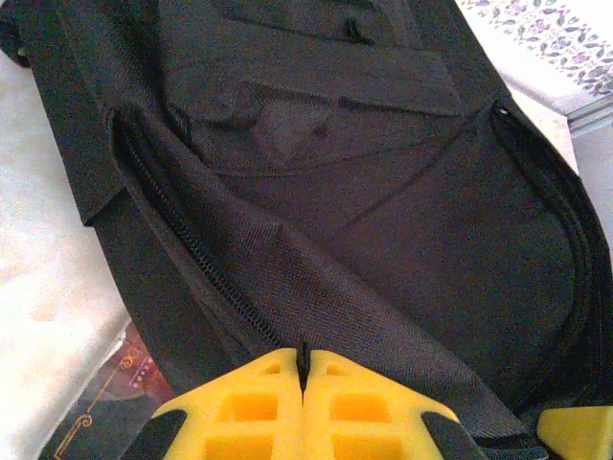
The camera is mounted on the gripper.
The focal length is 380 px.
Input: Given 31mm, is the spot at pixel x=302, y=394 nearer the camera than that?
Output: No.
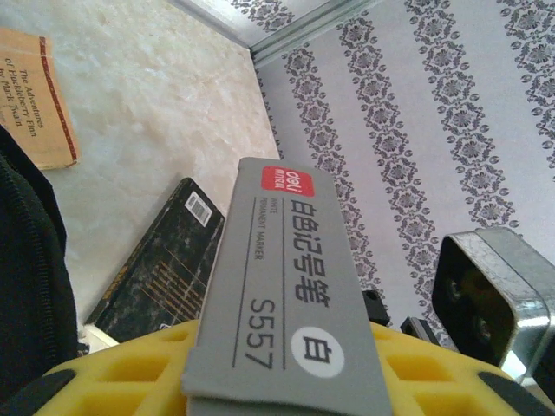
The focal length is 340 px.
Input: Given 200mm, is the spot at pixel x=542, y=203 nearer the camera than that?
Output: No.
